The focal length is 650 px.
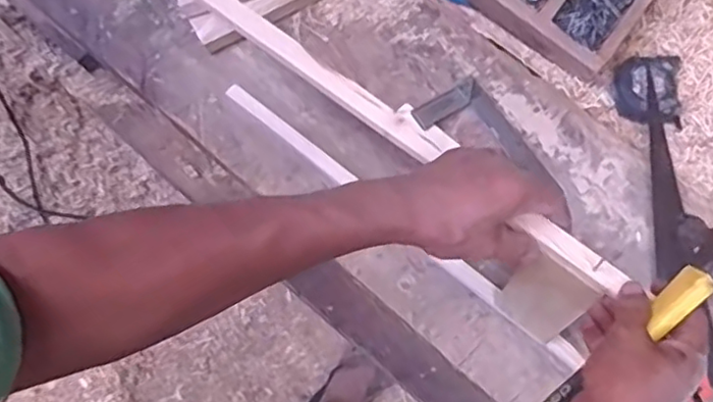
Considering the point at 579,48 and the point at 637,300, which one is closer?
the point at 637,300

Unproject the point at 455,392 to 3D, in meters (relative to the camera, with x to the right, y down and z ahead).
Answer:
(0.169, 0.321, 1.073)

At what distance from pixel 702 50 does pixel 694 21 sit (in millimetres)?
43

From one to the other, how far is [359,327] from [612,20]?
0.639m

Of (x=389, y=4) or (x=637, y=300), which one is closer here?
(x=637, y=300)

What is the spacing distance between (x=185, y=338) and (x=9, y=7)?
2.502ft

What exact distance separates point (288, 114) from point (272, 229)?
0.436 metres

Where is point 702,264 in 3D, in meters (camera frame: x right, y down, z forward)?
(0.275, 0.051, 0.488)

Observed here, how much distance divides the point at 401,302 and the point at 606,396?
36.3 centimetres

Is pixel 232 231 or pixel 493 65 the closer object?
pixel 232 231

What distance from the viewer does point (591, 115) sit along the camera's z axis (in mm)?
822

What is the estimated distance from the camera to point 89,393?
143.9cm

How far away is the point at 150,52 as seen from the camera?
89.4 centimetres

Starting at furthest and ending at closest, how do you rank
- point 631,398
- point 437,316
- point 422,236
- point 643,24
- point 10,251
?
1. point 643,24
2. point 437,316
3. point 422,236
4. point 631,398
5. point 10,251

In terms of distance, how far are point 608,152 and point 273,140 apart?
42.5cm

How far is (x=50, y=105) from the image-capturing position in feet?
4.248

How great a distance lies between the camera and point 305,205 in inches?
17.21

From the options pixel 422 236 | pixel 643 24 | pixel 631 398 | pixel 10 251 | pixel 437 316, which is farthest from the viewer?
pixel 643 24

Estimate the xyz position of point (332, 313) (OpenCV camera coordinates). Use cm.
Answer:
(-3.7, 19.5, 112.8)

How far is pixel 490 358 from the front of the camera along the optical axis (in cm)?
72.8

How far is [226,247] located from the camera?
0.414m

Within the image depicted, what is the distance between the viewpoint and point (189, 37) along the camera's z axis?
2.931 ft

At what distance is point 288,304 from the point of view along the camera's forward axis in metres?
1.509
